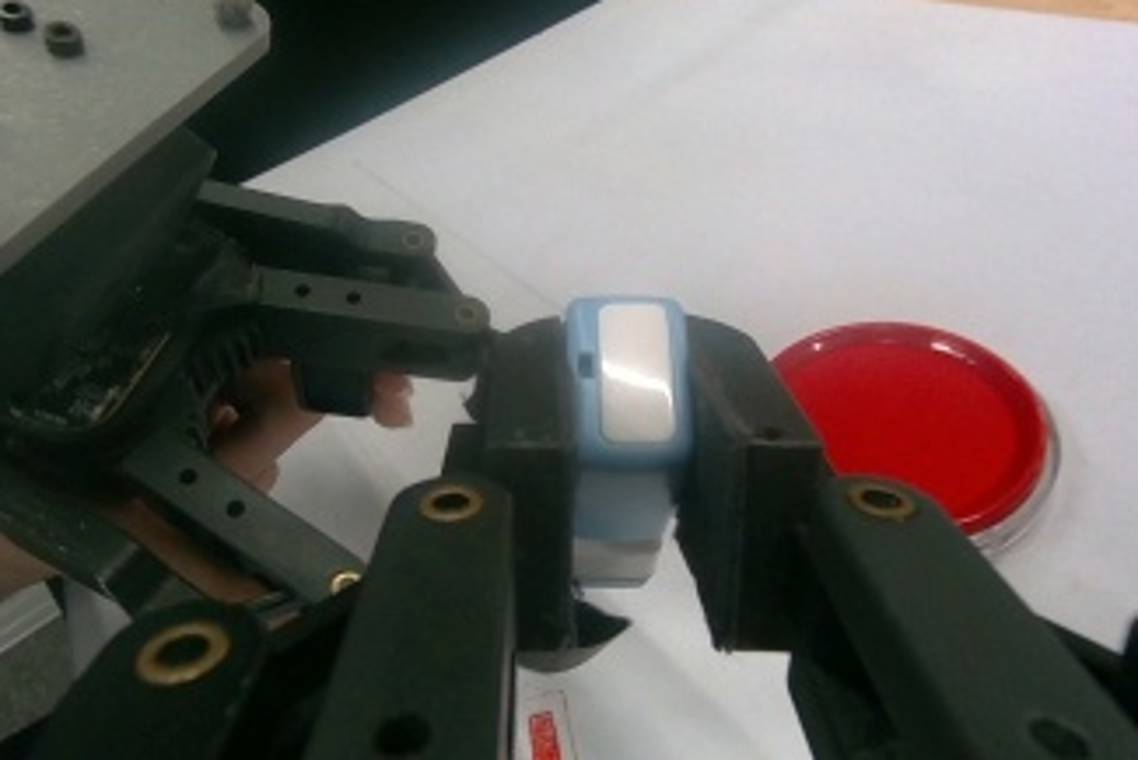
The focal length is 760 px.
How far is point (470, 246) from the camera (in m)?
0.355
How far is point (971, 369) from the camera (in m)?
0.212
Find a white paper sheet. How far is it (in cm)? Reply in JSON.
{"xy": [807, 155], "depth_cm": 33.8}
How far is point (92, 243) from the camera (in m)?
0.133
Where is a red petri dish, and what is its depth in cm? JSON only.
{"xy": [926, 415], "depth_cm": 20.6}
